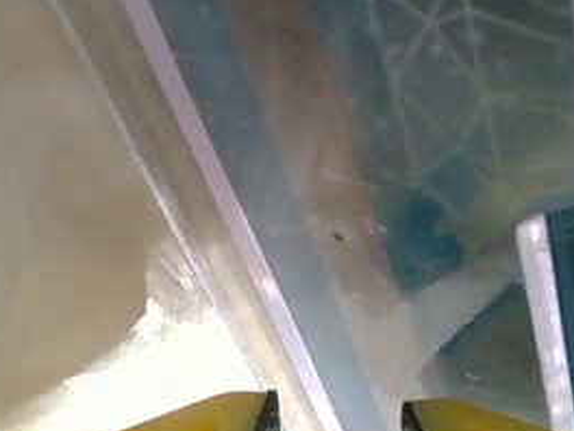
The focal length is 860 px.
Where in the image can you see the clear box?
(201, 159)

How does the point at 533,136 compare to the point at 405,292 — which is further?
the point at 405,292

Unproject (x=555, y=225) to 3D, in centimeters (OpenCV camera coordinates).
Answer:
(2.0, 0.1, 6.4)

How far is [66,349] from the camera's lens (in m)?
0.097

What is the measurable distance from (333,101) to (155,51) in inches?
0.72

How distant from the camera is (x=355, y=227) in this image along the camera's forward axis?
7.9 centimetres

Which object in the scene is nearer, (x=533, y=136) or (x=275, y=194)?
(x=533, y=136)

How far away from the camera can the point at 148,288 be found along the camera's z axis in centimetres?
10.0

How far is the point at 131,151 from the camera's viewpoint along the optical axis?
0.090 metres

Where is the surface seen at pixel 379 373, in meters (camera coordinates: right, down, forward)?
(0.010, 0.017, 0.097)

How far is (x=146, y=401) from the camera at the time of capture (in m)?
0.108

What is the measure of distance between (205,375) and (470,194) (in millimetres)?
55

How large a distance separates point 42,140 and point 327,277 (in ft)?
0.102

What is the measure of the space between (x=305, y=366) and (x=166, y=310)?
1.8 centimetres

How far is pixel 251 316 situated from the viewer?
0.110m

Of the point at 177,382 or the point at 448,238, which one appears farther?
the point at 177,382

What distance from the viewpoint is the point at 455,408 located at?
0.282 feet

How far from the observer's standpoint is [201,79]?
0.075 meters
